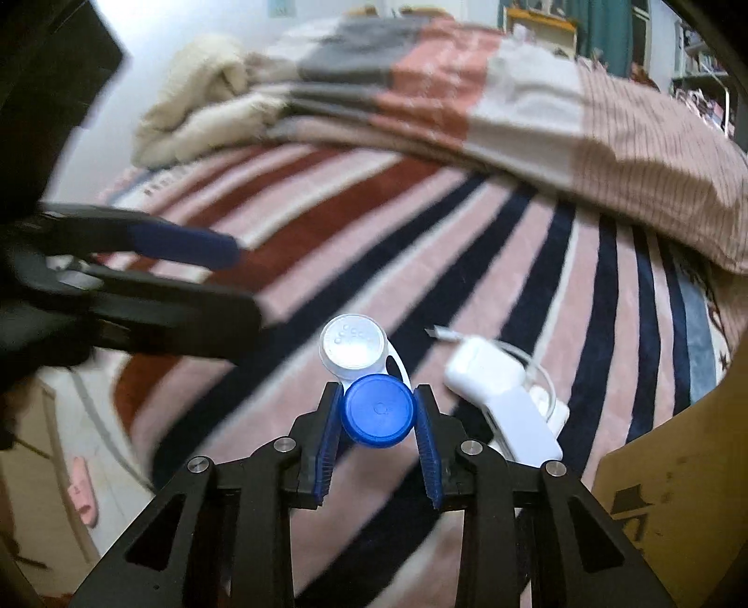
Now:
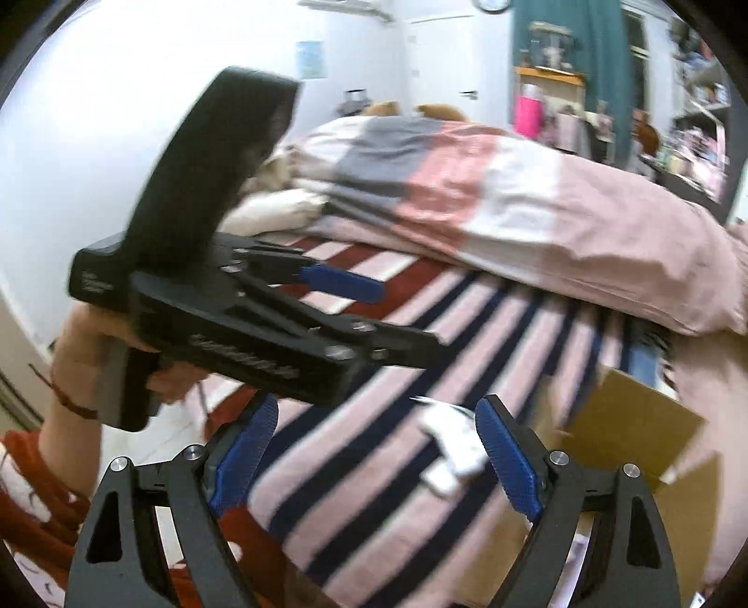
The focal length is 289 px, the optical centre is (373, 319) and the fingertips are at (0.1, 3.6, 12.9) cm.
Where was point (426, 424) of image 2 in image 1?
[457, 373]
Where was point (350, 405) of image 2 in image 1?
[309, 351]
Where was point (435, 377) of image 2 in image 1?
[460, 299]
